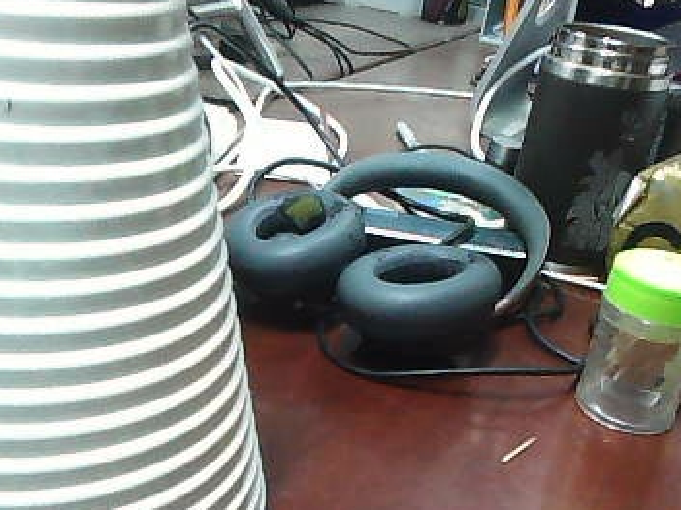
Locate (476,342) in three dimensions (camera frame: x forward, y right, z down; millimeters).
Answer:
(495, 76, 49)

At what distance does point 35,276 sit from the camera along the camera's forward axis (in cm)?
23.3

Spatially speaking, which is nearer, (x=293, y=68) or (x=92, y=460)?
(x=92, y=460)

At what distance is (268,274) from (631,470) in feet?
0.661

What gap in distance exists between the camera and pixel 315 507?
1.140 ft

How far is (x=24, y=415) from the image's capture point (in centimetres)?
23.8

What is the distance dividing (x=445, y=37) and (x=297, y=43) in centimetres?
32.1

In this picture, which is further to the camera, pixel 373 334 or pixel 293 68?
pixel 293 68

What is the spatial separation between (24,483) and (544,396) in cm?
28.7

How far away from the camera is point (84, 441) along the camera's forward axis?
0.247 meters

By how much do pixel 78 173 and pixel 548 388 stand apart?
301mm

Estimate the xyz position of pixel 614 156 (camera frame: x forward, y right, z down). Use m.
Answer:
(0.582, 0.176, -0.063)

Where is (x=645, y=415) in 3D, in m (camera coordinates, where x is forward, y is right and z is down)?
(0.429, 0.148, 0.078)

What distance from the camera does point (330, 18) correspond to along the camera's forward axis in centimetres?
150.7

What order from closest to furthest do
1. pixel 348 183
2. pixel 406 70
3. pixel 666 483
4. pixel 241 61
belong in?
pixel 666 483 → pixel 348 183 → pixel 241 61 → pixel 406 70

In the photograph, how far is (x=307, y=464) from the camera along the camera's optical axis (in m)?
0.373

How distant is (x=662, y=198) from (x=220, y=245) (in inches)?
14.51

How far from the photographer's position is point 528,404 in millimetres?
443

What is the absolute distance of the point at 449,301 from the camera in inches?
17.12

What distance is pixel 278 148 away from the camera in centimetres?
76.2

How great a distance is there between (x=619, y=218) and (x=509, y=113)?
0.339 m

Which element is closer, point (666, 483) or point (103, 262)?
point (103, 262)

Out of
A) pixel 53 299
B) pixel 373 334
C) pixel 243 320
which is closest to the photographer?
pixel 53 299
